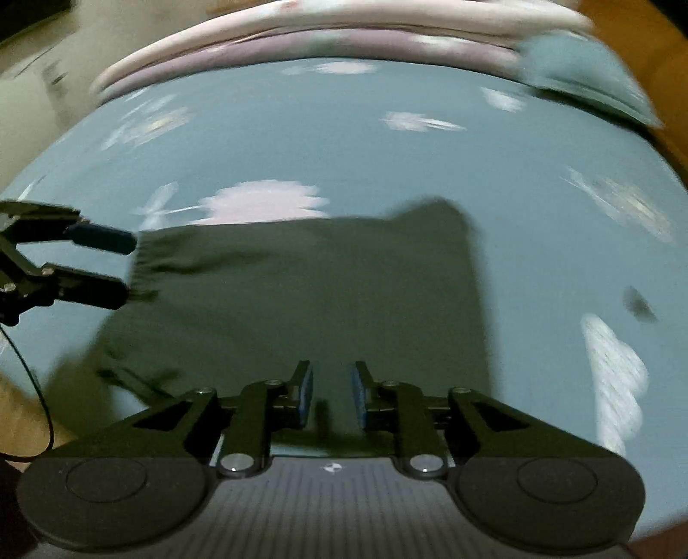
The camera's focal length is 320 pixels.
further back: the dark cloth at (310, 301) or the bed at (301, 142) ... the bed
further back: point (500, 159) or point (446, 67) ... point (446, 67)
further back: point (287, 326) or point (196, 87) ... point (196, 87)
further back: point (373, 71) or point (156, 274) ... point (373, 71)
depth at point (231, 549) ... 0.034 m
